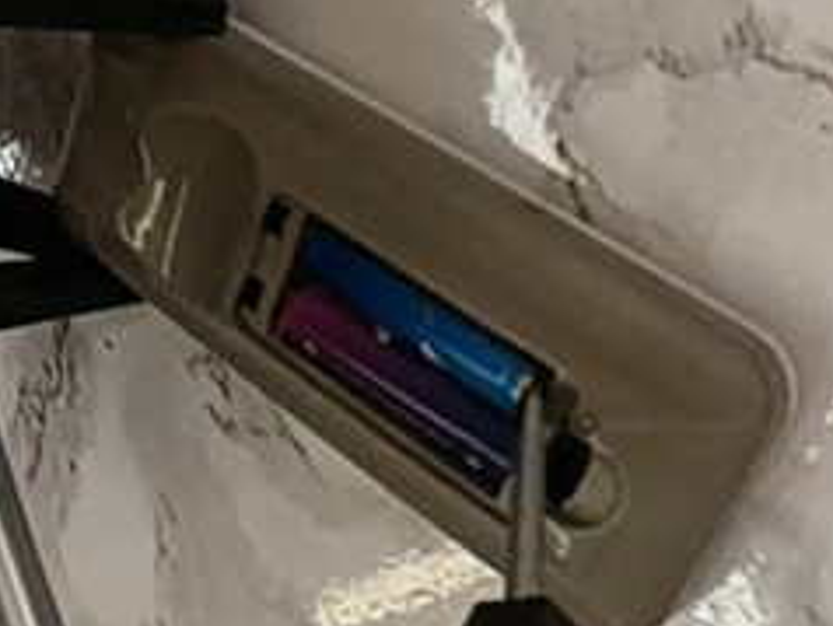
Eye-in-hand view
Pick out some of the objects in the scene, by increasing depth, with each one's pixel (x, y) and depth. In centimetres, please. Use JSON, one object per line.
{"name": "blue battery", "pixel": [491, 368], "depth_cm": 16.9}
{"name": "purple battery", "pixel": [428, 403], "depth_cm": 17.3}

